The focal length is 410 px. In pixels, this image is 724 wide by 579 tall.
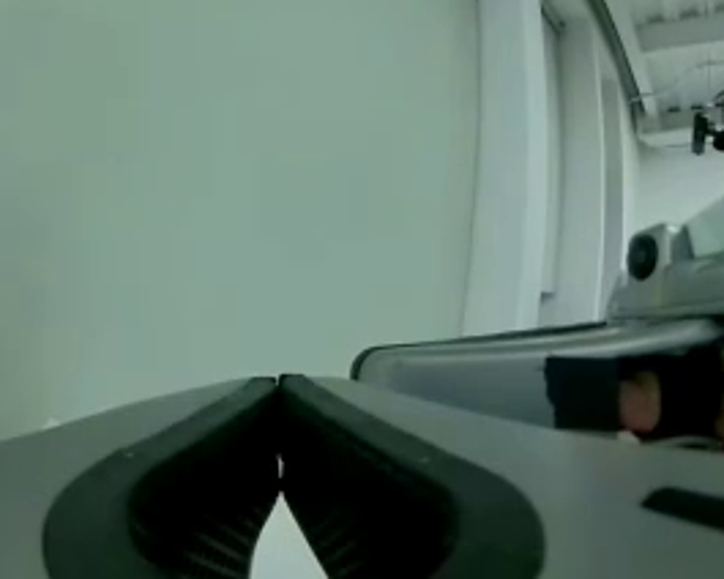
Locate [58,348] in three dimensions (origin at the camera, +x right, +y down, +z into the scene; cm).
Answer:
(-37.4, 9.3, 44.1)

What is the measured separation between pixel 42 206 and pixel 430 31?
3.326ft

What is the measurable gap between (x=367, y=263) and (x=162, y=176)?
47.3cm

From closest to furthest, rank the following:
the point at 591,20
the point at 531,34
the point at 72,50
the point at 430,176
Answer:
the point at 72,50 < the point at 430,176 < the point at 531,34 < the point at 591,20

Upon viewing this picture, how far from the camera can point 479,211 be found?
1.233m

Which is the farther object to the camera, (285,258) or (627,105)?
(627,105)

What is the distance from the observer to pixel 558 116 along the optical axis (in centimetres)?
191.0

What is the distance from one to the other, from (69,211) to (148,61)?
0.783ft

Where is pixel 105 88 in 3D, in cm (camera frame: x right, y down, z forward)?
(-33.0, -25.2, 42.0)

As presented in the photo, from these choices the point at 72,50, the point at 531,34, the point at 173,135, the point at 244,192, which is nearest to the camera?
the point at 72,50

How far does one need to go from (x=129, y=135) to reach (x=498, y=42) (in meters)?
1.196

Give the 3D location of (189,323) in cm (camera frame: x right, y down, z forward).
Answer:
(-25.1, 5.8, 58.3)

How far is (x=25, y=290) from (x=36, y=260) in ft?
0.130

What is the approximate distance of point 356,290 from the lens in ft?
2.814

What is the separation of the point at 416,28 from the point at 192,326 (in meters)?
0.893

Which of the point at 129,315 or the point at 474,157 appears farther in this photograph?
the point at 474,157

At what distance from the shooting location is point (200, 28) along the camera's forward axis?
503mm

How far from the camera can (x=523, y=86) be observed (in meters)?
1.146

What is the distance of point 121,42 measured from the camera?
1.376ft

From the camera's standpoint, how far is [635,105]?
2.866 metres

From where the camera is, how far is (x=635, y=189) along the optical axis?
2.799 m

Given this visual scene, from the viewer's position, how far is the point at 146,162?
485mm

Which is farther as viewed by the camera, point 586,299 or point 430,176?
point 586,299
